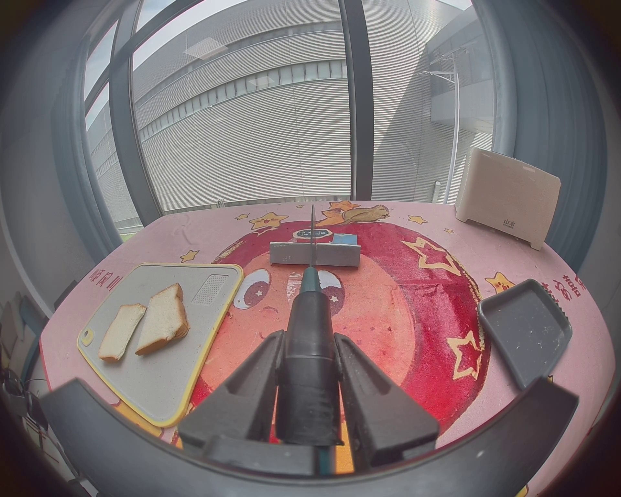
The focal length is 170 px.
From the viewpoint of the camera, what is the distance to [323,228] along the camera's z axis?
0.30 meters

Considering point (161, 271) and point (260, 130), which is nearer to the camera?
point (161, 271)

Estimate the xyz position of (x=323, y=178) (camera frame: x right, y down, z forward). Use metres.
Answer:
(0.063, -0.340, 0.776)

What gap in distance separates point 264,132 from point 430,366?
90.6 cm

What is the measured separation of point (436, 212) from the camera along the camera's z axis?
33.1cm

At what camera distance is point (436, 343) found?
0.11m

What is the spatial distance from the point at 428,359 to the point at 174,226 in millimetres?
577

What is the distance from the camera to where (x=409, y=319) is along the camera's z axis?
139 mm

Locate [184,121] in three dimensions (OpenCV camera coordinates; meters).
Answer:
(-0.737, -0.741, 0.689)

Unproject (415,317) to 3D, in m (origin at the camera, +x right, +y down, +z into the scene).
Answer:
(0.100, 0.066, 0.139)

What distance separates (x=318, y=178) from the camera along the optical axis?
0.78m

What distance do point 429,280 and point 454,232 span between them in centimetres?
16.7

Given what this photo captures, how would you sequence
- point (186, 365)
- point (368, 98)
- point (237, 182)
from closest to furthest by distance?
point (186, 365) → point (368, 98) → point (237, 182)

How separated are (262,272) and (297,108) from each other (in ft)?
2.46

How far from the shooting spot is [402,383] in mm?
95

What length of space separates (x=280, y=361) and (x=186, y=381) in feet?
0.36

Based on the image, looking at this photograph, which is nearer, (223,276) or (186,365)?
(186,365)

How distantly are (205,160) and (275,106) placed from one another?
1.560 feet

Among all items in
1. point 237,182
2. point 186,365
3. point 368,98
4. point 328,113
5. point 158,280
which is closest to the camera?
point 186,365

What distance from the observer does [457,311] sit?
0.13m

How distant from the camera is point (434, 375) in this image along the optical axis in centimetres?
9.3

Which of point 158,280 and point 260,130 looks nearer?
point 158,280

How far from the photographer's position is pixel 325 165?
732 millimetres
